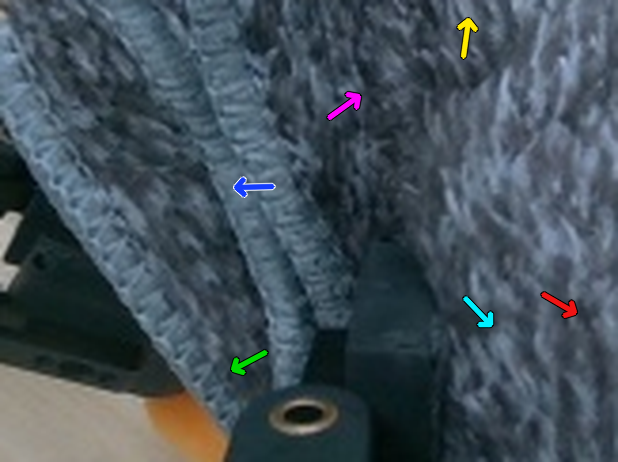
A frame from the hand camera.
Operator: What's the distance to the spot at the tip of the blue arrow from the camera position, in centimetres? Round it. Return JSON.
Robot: {"answer_cm": 10}
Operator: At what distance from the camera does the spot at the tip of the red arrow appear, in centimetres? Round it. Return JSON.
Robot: {"answer_cm": 7}
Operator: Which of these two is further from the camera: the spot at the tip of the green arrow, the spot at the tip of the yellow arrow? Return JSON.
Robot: {"answer": "spot at the tip of the green arrow"}
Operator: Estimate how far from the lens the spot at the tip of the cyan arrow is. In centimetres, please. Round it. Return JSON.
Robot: {"answer_cm": 7}
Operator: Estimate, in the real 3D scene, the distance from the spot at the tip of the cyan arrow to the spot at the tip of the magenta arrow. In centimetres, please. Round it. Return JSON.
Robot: {"answer_cm": 3}
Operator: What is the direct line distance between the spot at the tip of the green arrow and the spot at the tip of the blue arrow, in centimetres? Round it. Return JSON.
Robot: {"answer_cm": 2}
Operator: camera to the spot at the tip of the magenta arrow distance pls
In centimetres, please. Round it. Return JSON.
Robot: {"answer_cm": 9}
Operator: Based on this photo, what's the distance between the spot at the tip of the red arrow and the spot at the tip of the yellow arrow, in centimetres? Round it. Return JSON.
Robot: {"answer_cm": 3}
